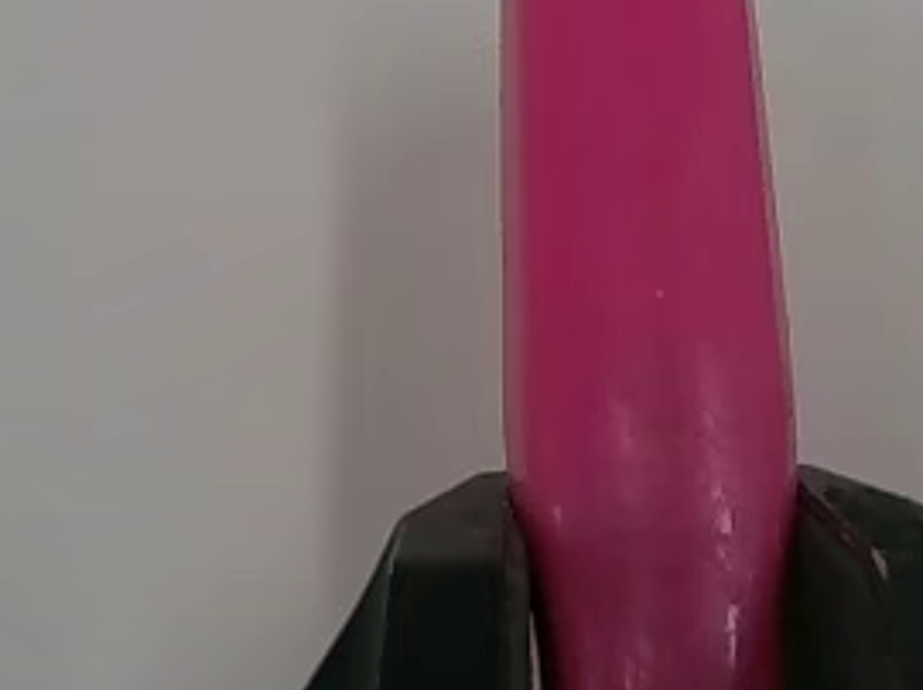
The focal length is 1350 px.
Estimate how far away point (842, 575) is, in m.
0.079
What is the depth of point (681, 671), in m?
0.081
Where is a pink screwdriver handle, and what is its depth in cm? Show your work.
Pixel: (647, 329)
Opposite edges: (507, 371), (784, 359)
Apparent size = √((784 − 507)² + (371 − 359)²) = 277 px
Real size ≈ 1.9 cm
Depth = focal length × real size ÷ apparent size = 1350 × 1.9 ÷ 277 = 9.3 cm
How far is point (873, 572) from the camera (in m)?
0.076
